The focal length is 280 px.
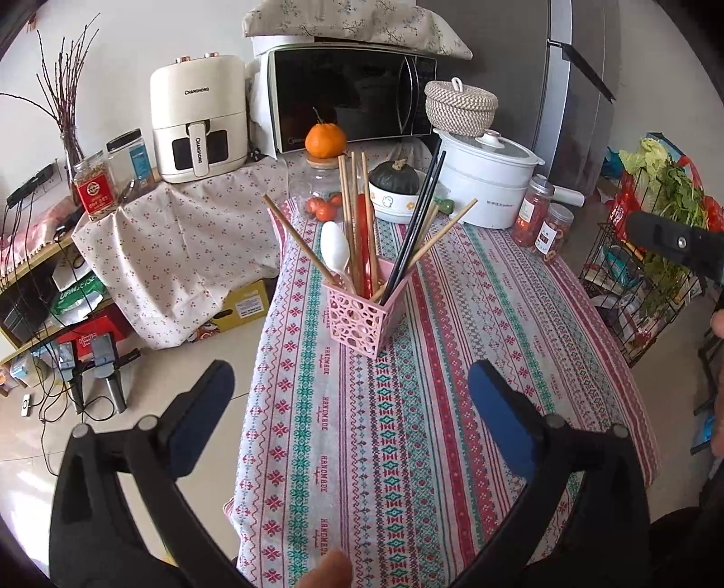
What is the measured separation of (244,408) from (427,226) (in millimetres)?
576

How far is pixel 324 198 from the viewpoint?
0.575 meters

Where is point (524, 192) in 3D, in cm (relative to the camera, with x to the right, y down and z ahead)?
(36.3, -19.2, 47.2)

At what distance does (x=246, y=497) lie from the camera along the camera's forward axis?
19.8 centimetres

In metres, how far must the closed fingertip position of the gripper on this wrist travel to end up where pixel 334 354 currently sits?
0.217

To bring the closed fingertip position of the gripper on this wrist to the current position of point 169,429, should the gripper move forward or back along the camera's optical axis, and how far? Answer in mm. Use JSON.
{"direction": "back", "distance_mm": 69}

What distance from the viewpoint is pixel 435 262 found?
1.544ft

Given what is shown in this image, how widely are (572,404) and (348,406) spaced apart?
0.997ft

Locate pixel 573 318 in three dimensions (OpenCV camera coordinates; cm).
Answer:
(39.0, 5.9, 36.5)

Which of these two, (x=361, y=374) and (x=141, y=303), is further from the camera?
(x=141, y=303)

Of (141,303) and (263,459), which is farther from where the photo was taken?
(141,303)

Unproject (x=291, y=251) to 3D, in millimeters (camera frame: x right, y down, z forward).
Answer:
(-104, -59, 488)

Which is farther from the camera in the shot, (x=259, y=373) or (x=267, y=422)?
(x=259, y=373)

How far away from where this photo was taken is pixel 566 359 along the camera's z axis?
311mm

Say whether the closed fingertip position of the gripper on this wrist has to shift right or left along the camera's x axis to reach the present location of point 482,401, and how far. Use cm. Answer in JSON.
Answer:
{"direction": "right", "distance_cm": 5.4}

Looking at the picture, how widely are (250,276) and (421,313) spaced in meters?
0.476

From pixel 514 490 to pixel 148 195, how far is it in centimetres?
80.2

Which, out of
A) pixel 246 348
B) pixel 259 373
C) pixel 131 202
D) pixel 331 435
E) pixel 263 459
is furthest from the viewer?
pixel 246 348

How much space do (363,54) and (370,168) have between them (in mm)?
327

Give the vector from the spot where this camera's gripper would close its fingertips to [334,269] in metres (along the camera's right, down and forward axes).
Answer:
(-0.016, -0.051, 0.166)

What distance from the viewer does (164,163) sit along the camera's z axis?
482 mm

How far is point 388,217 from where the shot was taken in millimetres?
533

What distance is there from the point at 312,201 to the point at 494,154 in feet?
1.216

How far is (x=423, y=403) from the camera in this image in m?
0.288

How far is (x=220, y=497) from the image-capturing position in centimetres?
42.6

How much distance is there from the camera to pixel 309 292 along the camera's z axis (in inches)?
16.25

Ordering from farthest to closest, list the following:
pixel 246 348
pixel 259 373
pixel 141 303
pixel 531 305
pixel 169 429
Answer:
pixel 246 348, pixel 141 303, pixel 531 305, pixel 259 373, pixel 169 429
